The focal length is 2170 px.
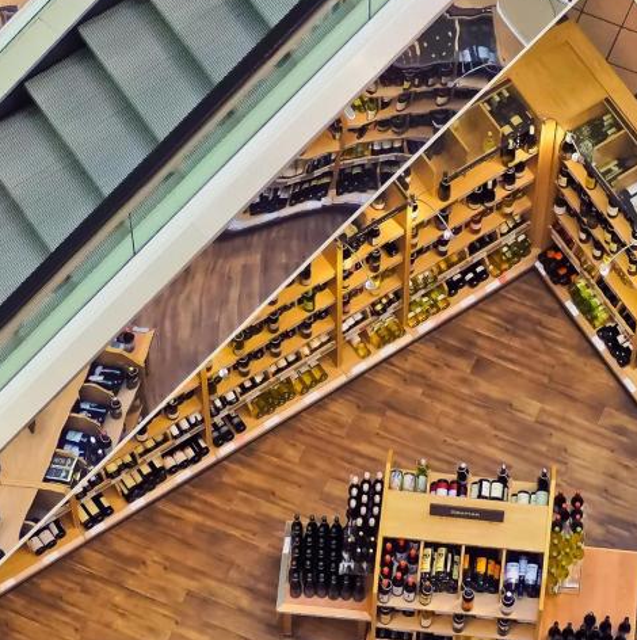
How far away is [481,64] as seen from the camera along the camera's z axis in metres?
12.6

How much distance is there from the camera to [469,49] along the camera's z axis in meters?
12.3

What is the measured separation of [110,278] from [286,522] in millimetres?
3680

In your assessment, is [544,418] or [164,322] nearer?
[164,322]

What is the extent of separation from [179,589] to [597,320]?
3.55m

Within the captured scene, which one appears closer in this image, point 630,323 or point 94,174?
point 94,174

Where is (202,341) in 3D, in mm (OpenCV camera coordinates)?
(-685, 124, 12805)

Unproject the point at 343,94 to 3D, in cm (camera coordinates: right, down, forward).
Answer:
(13, -121, 1160)

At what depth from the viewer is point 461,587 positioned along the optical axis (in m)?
13.9

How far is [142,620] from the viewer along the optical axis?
14806 mm

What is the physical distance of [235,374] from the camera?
15.1 meters

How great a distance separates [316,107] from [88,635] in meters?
4.83

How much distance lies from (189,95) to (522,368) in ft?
14.9

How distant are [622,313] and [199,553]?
11.2ft

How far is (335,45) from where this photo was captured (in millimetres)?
11573

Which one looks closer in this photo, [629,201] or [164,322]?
[164,322]

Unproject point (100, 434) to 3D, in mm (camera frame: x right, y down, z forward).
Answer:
(-1319, 694, 13126)

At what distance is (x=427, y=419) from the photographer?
15509mm

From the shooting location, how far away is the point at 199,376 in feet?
48.4

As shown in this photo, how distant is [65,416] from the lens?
12640mm

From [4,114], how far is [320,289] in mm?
3418
